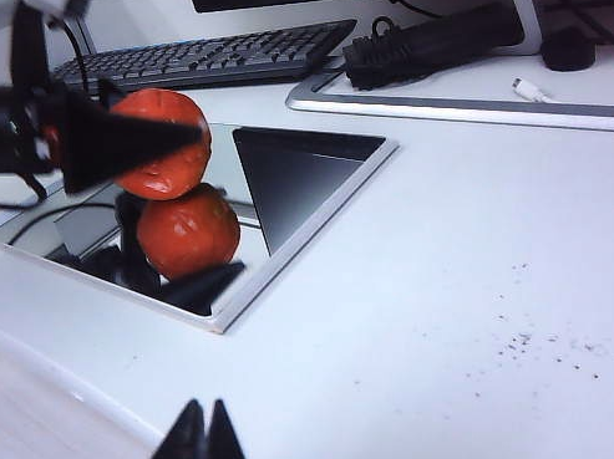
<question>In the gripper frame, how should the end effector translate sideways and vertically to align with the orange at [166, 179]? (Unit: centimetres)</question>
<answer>5.6 centimetres to the left / 10.0 centimetres down.</answer>
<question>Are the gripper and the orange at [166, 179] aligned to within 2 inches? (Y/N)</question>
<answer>N.</answer>
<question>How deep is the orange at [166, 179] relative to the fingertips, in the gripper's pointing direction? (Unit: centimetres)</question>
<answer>24.7 centimetres.</answer>
